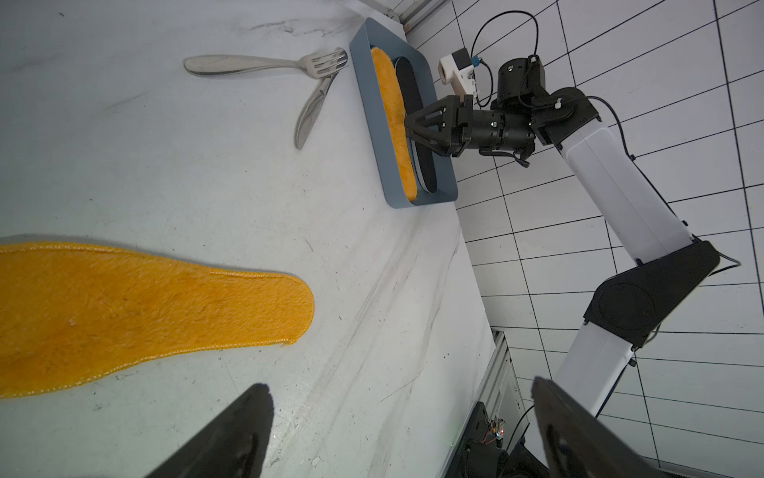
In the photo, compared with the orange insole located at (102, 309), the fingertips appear lower.
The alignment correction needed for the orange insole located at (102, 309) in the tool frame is 7.3 inches left and 1.0 inches down.
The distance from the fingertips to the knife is 12.9 inches.
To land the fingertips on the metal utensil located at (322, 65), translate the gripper 3.7 inches left, 4.8 inches up and 13.8 inches forward.
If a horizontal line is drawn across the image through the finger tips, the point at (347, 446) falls below it.
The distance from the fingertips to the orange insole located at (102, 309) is 7.9 inches.
